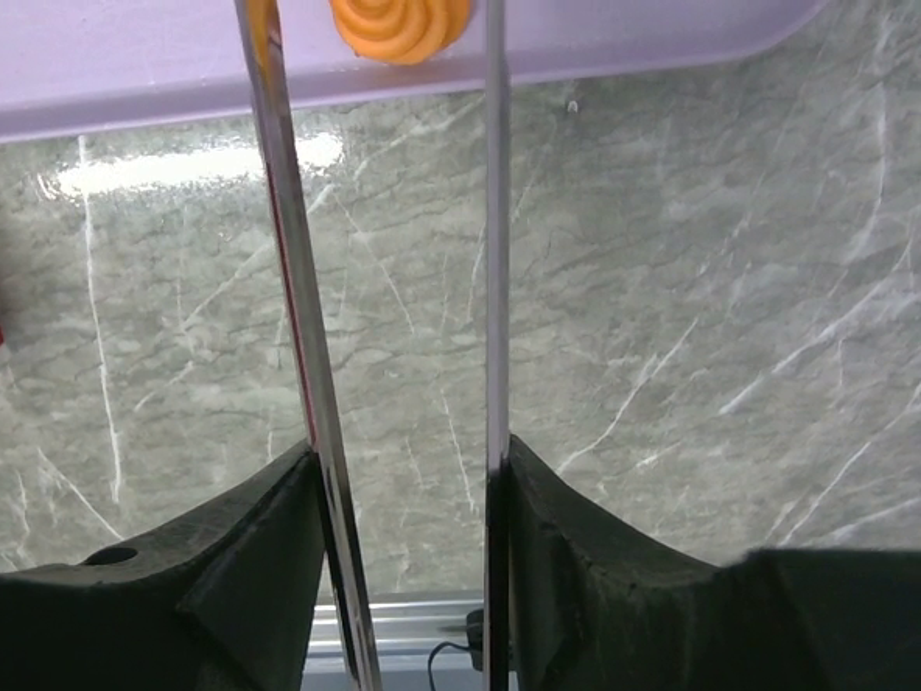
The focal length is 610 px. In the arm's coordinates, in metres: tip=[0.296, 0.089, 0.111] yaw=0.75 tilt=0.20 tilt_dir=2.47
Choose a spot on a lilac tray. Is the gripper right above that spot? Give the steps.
Lilac tray: at (16, 69)
Spot straight below the gripper: (431, 250)
Offset right in the image ≈ -0.128 m
Offset up in the image ≈ 0.064 m
Image right, in the arm's axes = (cos(yaw), sin(yaw)) = (cos(0.75), sin(0.75)) = (0.732, 0.682)
Image up, in the arm's axes = (-sin(yaw), cos(yaw)) = (-0.682, 0.732)
Move = offset right × image right + offset up × image up = -0.128 × (0.732, 0.682) + 0.064 × (-0.682, 0.732) = (-0.137, -0.040) m
Goal = tip + move = (0.296, 0.089) + (-0.137, -0.040) = (0.159, 0.049) m
Distance to move = √((-0.137)² + (-0.040)²) = 0.143 m
Lined up (within 0.02 m)? 0.143 ≥ 0.02, so no
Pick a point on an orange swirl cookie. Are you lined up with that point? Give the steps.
Orange swirl cookie: at (397, 31)
Spot straight below the gripper: (431, 250)
Offset right in the image ≈ -0.008 m
Offset up in the image ≈ 0.076 m
Image right, in the arm's axes = (cos(yaw), sin(yaw)) = (cos(0.75), sin(0.75)) = (0.732, 0.682)
Image up, in the arm's axes = (-sin(yaw), cos(yaw)) = (-0.682, 0.732)
Move = offset right × image right + offset up × image up = -0.008 × (0.732, 0.682) + 0.076 × (-0.682, 0.732) = (-0.058, 0.050) m
Goal = tip + move = (0.296, 0.089) + (-0.058, 0.050) = (0.238, 0.139) m
Distance to move = √((-0.058)² + 0.050²) = 0.077 m
Lined up (within 0.02 m)? 0.077 ≥ 0.02, so no
